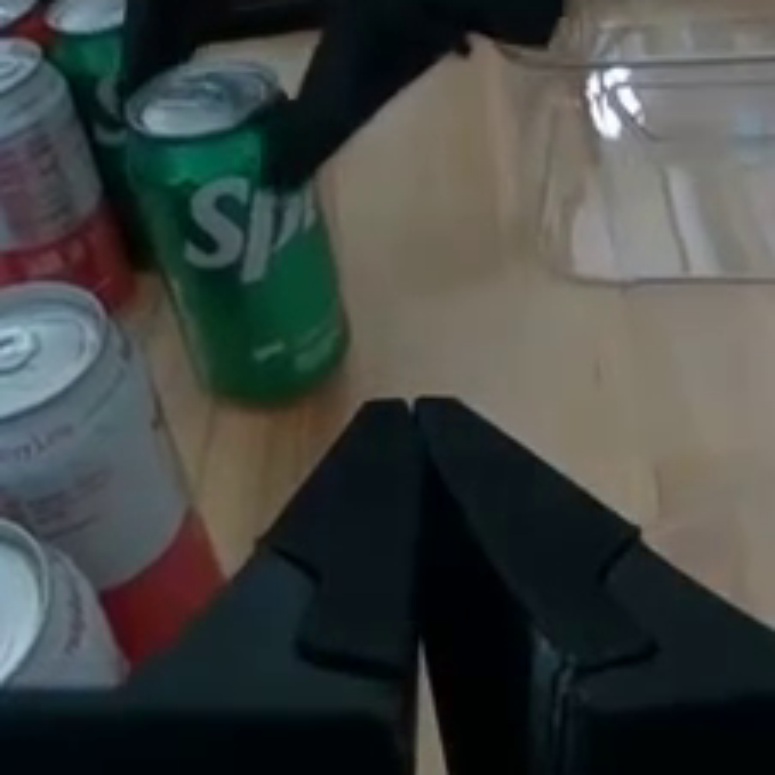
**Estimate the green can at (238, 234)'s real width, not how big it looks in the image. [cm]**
approximately 6 cm

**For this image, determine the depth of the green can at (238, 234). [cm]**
approximately 39 cm

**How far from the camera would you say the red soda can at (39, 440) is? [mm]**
approximately 273 mm

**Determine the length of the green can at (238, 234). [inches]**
approximately 5 in

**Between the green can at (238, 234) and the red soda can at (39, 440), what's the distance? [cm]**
approximately 13 cm

